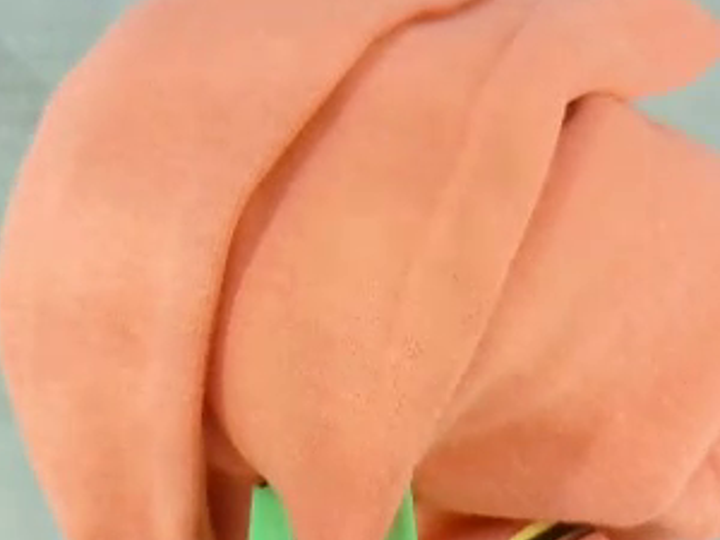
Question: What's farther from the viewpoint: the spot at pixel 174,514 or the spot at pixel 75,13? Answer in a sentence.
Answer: The spot at pixel 75,13 is the more distant one.

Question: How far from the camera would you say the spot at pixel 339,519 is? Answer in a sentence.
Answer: Its depth is about 12.4 cm.

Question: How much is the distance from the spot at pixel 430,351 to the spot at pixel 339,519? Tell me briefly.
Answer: 2.8 cm

